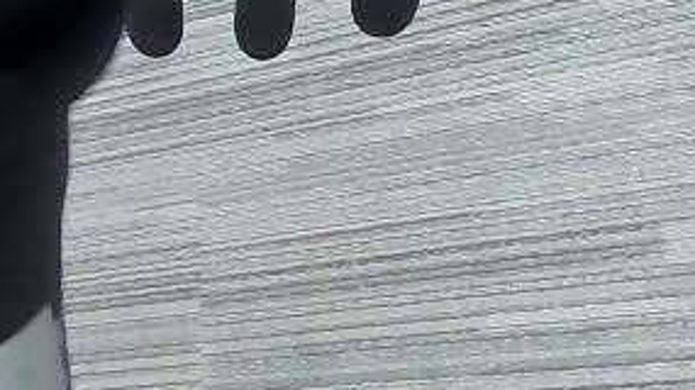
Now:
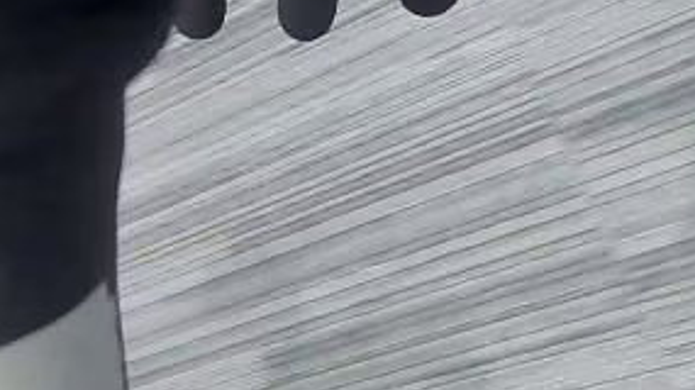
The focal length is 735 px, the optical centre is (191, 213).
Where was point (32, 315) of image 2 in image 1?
on the gripper
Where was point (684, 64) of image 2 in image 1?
[451, 259]
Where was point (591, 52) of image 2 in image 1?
[387, 228]
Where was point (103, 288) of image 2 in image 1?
on the gripper
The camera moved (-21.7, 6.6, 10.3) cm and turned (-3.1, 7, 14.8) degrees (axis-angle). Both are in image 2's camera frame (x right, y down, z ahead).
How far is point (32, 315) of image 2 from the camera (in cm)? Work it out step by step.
Same point in image 1: it moves with the camera, so can't triangulate
Depth by eye ≈ 6.1 cm
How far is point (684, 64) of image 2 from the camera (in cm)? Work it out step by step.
Same point in image 1: (451, 259)
Lens distortion: small
Corrected for the turn = (451, 259) rotated by (3.1, -7, -14.8) degrees = (353, 164)
Shift in x = 353 - 684 = -331 px
Pixels from centre = 353 - 191 = 162 px
Depth = (focal length * move right - pixels from centre * move ahead) / shift = (735 * (-21.7) - 162 * 10.3) / (-331) = (-15949.5 - 1668.6) / (-331) = -17618.1 / (-331) = 53.2 cm
